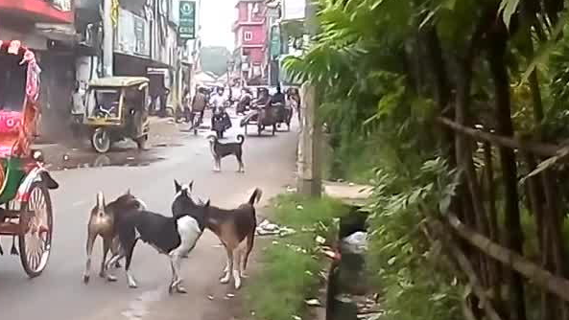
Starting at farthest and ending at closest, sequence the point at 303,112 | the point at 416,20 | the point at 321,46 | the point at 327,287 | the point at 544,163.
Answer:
the point at 303,112, the point at 327,287, the point at 321,46, the point at 416,20, the point at 544,163

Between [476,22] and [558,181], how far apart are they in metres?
0.65

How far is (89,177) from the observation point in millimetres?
17147

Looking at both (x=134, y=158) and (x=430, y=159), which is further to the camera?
(x=134, y=158)

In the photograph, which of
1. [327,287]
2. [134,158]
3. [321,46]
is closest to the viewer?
[321,46]

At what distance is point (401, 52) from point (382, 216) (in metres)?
1.55

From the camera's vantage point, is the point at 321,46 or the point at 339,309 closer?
the point at 321,46

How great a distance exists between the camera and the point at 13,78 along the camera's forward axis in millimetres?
8975

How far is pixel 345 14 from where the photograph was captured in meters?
4.41

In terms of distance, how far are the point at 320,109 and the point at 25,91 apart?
3.09 metres

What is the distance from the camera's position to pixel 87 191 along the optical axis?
1490cm

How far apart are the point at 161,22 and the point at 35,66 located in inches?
1628

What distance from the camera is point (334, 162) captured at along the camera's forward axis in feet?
56.7

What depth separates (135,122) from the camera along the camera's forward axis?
81.4 ft

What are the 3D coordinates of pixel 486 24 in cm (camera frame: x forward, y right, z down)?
(380, 73, -49)

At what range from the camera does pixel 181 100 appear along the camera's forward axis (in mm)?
53986

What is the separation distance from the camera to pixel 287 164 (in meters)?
21.5

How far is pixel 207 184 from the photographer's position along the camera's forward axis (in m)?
16.5

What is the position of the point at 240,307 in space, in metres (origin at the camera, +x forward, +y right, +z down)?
(7.80, -0.34, 1.14)

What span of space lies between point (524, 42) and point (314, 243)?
268 inches

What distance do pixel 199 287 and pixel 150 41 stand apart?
36998mm

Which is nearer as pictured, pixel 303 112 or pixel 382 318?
pixel 382 318

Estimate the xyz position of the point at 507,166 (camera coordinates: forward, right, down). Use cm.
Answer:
(389, 83, 3)
